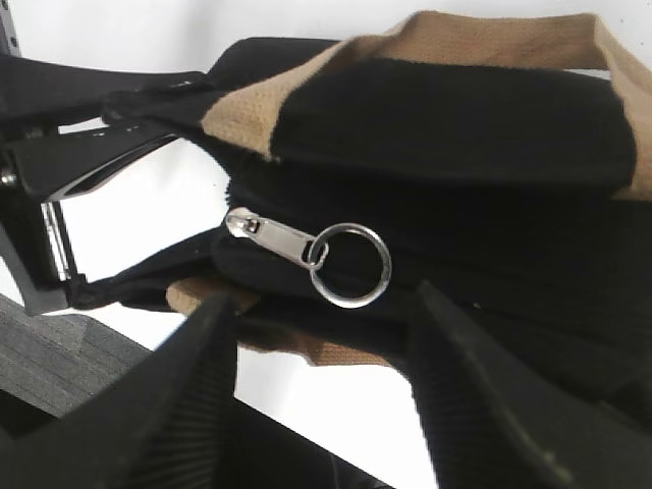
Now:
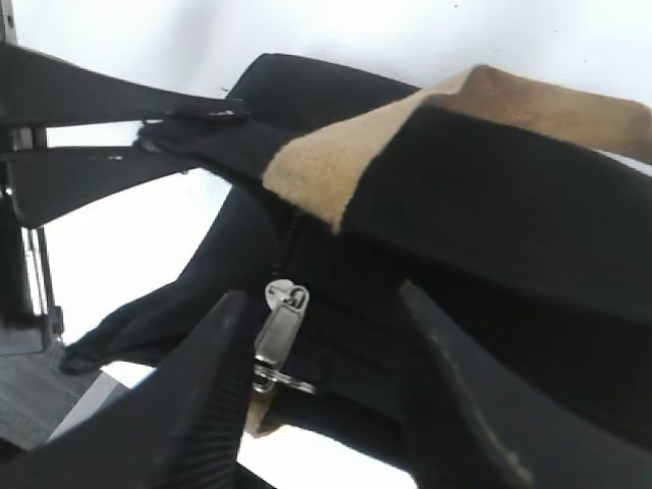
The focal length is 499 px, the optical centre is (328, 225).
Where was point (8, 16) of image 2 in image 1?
[11, 38]
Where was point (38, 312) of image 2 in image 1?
[63, 278]
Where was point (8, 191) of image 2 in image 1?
[20, 174]
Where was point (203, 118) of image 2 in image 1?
[163, 91]
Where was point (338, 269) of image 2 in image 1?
[277, 192]
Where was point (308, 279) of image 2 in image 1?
[252, 204]
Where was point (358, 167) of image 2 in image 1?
[279, 101]
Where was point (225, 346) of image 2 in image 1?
on the gripper
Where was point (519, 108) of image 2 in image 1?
[480, 47]
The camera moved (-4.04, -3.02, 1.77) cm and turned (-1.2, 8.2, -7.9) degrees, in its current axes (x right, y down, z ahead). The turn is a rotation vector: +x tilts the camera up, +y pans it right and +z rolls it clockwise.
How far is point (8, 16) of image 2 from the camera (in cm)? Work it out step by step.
Same point in image 1: (11, 38)
Lens distortion: small
Corrected for the turn = (11, 38) rotated by (1.2, -8.2, 7.9) degrees = (-69, -47)
Disparity in x = -69 − 8 = -77 px
Pixels from centre = -69 − 328 = -397 px
Depth = (focal length × move right − pixels from centre × move ahead) / disparity = (499 × (-4.04) − (-397) × 1.77) / (-77) = (-2015.96 − (-702.69)) / (-77) = -1313.27 / (-77) = 17.1 cm
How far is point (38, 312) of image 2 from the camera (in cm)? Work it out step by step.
Same point in image 1: (63, 278)
Lens distortion: small
Corrected for the turn = (63, 278) rotated by (1.2, -8.2, 7.9) degrees = (-41, 226)
Disparity in y = 226 − 312 = -86 px
Pixels from centre = 226 − 225 = 1 px
Depth = (focal length × move down − pixels from centre × move ahead) / disparity = (499 × (-3.02) − 1 × 1.77) / (-86) = (-1506.98 − 1.77) / (-86) = -1508.75 / (-86) = 17.5 cm
